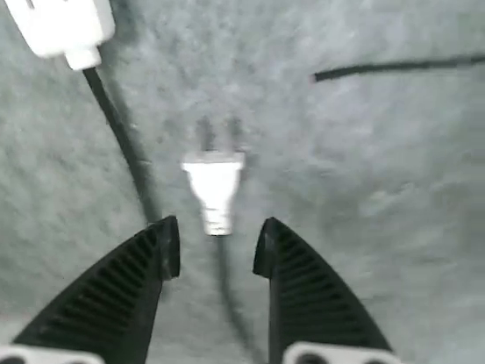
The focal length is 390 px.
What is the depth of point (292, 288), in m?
0.10
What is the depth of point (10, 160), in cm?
18.0
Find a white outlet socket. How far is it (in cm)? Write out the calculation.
Location: (54, 0)
Edge pixels: (10, 13), (111, 13)
Size in pixels = 111 - 10 = 101 px
Physical size ≈ 3.4 cm
Distance = focal length * physical size / size in pixels = 390 * 3.4 / 101 = 13.1 cm
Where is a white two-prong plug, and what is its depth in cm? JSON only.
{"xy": [214, 182], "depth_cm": 17.0}
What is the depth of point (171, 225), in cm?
12.0
